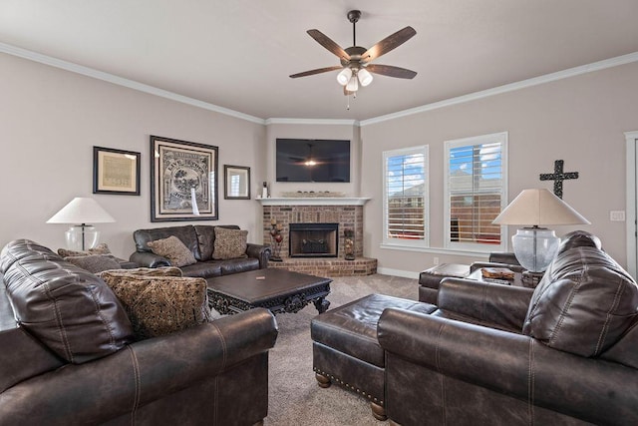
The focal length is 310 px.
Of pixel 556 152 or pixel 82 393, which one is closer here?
pixel 82 393

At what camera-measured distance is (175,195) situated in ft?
15.5

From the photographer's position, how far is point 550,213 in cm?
208

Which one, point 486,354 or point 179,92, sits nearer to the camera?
point 486,354

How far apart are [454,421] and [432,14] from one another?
2983 mm

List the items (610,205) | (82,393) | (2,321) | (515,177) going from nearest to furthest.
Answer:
(82,393), (2,321), (610,205), (515,177)

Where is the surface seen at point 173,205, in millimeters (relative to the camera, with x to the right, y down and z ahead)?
(-2188, -120, 4691)

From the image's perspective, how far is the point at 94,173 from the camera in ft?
12.6

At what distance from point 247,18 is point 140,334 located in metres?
2.68

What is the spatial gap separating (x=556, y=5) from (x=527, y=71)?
4.61ft

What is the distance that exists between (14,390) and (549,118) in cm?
526

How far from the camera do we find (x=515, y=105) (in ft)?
14.0

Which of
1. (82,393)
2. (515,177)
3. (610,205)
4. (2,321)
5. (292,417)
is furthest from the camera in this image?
(515,177)

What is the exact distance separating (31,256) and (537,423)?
2237 mm

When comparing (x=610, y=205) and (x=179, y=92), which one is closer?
(x=610, y=205)

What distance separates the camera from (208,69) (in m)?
3.78

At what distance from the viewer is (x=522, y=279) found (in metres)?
2.32

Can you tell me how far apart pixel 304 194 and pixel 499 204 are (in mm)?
3172

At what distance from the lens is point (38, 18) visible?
2.76m

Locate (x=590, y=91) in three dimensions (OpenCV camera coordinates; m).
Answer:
(3.26, -1.46, 3.73)

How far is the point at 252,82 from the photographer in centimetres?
415

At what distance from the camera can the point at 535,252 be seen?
7.46 ft

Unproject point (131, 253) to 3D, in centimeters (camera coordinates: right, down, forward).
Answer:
(-254, 55, 421)
